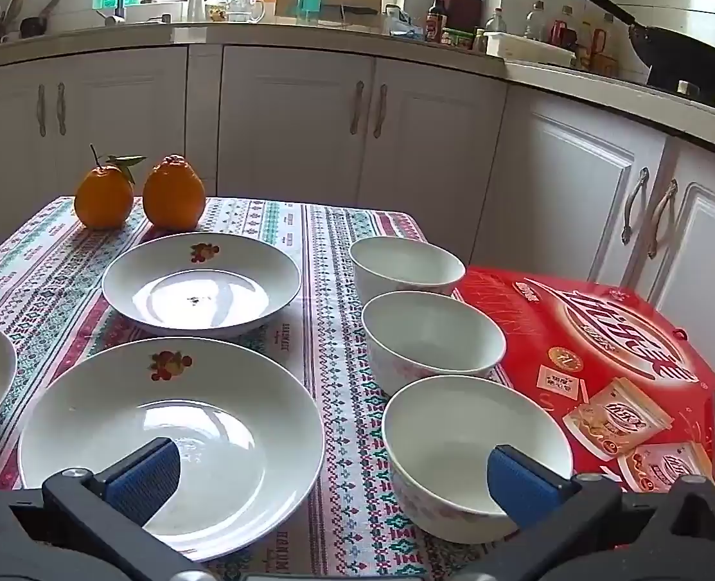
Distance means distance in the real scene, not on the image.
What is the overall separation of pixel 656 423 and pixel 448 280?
0.221 metres

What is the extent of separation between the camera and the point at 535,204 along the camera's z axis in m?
0.988

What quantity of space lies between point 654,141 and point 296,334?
624mm

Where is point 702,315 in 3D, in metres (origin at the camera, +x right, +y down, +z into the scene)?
(0.477, 0.021, 0.538)

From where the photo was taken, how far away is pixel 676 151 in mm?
581

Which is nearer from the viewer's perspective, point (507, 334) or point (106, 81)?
point (507, 334)

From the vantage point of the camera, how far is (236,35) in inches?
36.29

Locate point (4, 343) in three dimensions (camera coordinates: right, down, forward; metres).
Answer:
(-0.231, 0.029, 0.252)

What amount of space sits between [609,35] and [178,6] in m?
1.310

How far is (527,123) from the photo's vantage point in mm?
1015

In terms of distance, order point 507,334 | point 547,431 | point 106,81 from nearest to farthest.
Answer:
point 547,431, point 507,334, point 106,81

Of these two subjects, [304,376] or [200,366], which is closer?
[200,366]

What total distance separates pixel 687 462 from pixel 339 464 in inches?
11.08

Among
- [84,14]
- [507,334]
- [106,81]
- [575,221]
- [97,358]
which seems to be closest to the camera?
[97,358]

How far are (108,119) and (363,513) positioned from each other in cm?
106.8

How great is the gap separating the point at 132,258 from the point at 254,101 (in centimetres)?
74.9

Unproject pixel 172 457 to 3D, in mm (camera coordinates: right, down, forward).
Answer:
(-49, 43, 114)

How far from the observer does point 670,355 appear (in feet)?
1.453

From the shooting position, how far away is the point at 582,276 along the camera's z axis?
81.8cm

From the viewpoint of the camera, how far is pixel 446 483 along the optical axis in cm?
23.8

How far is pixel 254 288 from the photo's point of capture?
40.1 cm

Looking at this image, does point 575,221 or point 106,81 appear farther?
point 106,81

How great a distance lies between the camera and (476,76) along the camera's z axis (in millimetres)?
1067
